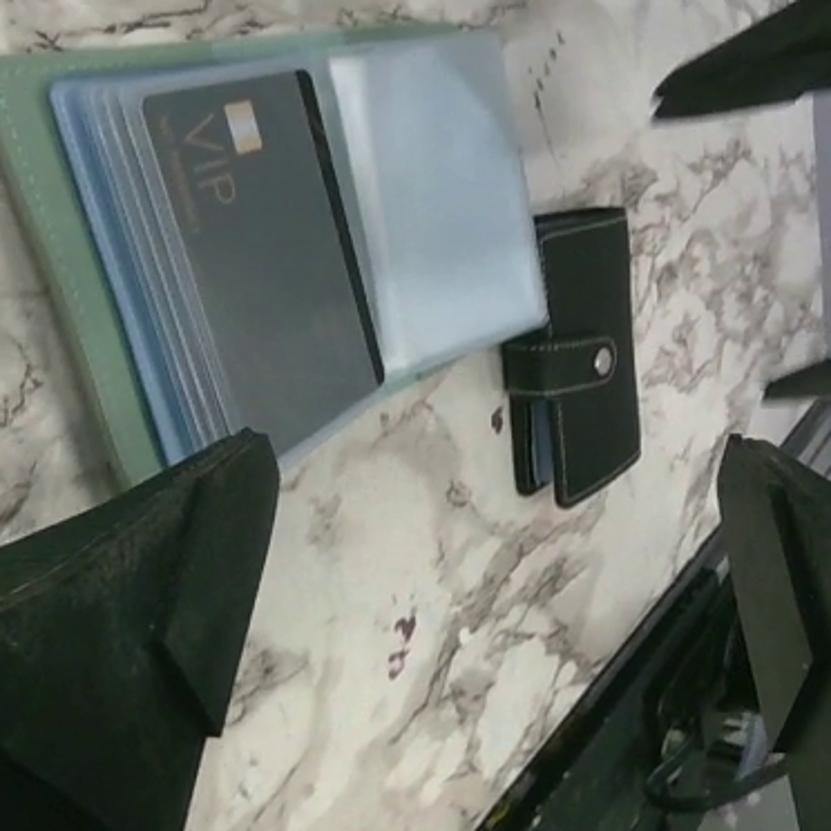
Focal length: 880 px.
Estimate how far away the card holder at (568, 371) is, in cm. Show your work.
Actual size ~ 10.8 cm
Edge pixels: (560, 212), (577, 502)
Apparent size = sqrt((577 - 560)**2 + (502 - 212)**2) = 290 px
Distance = focal length * actual size / apparent size = 880 * 10.8 / 290 = 32.8 cm
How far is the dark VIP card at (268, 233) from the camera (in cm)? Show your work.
Actual size ~ 8.5 cm
Edge pixels: (222, 83), (326, 422)
Apparent size = sqrt((326 - 222)**2 + (422 - 83)**2) = 355 px
Distance = focal length * actual size / apparent size = 880 * 8.5 / 355 = 21.1 cm
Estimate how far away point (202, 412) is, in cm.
19.3
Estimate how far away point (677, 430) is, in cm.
45.9
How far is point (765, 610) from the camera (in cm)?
12.1
